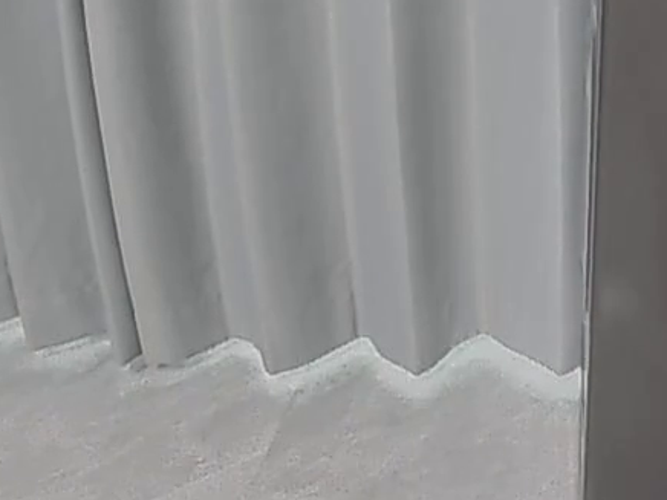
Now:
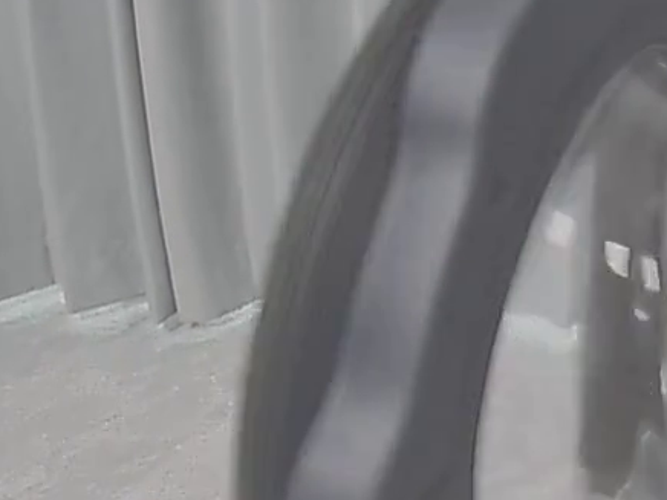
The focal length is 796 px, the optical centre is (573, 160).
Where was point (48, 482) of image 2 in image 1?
out of view
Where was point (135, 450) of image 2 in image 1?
out of view
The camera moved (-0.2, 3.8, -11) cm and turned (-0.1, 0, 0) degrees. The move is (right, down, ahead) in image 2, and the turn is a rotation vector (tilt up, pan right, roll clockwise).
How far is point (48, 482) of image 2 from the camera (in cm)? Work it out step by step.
Same point in image 1: out of view, so can't triangulate
Depth by eye ≈ 84.8 cm
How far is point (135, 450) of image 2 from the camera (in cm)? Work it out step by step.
Same point in image 1: out of view, so can't triangulate
Depth by eye ≈ 92.6 cm
